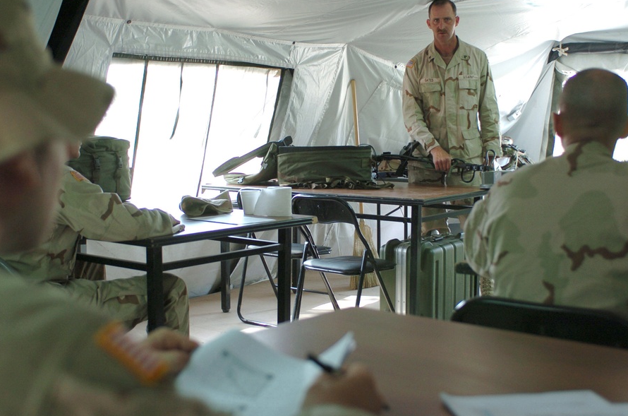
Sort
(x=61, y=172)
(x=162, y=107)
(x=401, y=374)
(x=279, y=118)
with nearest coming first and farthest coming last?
1. (x=61, y=172)
2. (x=401, y=374)
3. (x=162, y=107)
4. (x=279, y=118)

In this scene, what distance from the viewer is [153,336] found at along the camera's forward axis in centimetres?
91

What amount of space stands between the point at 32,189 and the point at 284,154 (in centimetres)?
403

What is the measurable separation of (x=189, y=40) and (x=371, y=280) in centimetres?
249

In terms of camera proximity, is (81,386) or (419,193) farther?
(419,193)

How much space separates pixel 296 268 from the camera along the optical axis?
19.0 feet

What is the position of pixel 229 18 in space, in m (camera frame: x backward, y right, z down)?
(-5.22, -0.65, -1.47)

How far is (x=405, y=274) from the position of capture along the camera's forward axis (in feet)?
12.2

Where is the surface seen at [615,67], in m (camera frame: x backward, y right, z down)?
(-9.18, 4.12, -1.92)

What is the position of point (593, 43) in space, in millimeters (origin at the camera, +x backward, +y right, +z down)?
(-9325, 3881, -2280)

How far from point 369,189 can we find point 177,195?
6.27 ft

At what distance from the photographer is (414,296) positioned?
363 cm

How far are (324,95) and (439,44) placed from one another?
2.07 meters

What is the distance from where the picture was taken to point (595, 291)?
1.57m

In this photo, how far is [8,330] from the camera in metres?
0.45

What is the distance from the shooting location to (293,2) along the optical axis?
17.3 feet

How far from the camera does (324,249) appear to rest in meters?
4.60

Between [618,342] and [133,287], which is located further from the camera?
[133,287]

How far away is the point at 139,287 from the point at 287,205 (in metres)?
0.78

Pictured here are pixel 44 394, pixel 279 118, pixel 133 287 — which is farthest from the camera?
pixel 279 118

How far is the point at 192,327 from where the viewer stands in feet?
14.8

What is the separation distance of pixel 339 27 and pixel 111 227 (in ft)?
13.3

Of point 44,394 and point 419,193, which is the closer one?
point 44,394
